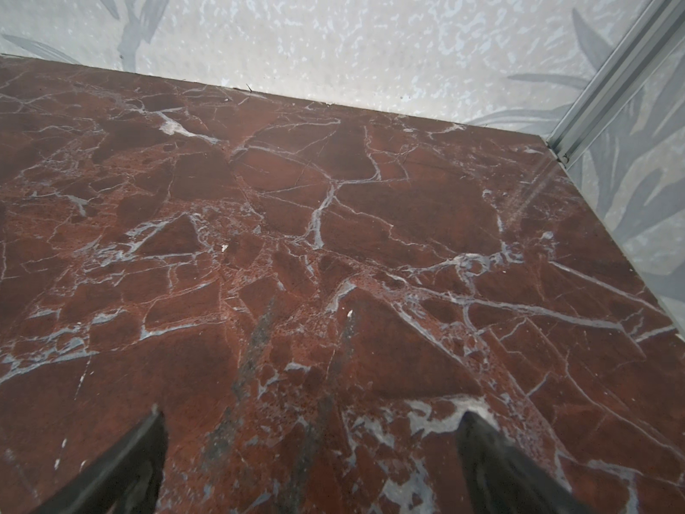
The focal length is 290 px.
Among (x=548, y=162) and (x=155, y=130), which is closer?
(x=155, y=130)

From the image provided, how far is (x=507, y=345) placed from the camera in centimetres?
20.7

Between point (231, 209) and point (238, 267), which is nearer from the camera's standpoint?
point (238, 267)

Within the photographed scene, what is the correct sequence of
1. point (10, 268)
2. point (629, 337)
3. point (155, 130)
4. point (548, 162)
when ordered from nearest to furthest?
point (10, 268), point (629, 337), point (155, 130), point (548, 162)

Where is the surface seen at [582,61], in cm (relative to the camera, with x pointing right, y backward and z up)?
(28.4, -38.8, 22.0)

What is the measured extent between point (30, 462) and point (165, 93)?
0.345 metres

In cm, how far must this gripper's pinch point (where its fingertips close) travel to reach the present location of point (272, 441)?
6.6

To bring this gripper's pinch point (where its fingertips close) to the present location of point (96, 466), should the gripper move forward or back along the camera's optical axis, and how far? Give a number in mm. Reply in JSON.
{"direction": "back", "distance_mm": 30}

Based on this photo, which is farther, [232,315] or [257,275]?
[257,275]

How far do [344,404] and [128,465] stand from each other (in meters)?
0.112

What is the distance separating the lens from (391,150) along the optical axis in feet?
1.070

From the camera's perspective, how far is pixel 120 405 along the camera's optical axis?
136 millimetres

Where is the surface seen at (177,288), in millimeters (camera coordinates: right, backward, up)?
(-110, -180, -20)

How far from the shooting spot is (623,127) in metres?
0.389

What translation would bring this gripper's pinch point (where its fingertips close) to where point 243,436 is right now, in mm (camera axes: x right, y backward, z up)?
(-38, -48, -34)

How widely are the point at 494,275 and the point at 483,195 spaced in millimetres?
97

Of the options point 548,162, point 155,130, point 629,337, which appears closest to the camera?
point 629,337

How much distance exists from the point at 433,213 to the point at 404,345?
0.130 meters

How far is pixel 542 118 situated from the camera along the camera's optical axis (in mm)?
434

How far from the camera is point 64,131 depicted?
0.250 m

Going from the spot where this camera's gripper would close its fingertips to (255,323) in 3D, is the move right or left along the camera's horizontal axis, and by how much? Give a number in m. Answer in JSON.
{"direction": "left", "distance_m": 0.043}

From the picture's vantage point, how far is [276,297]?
191 mm

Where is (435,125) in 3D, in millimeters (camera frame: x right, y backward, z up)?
(112, -376, 152)

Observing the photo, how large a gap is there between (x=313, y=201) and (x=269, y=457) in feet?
0.593

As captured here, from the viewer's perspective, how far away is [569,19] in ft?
1.174

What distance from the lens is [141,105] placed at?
0.975ft

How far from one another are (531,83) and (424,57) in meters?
0.143
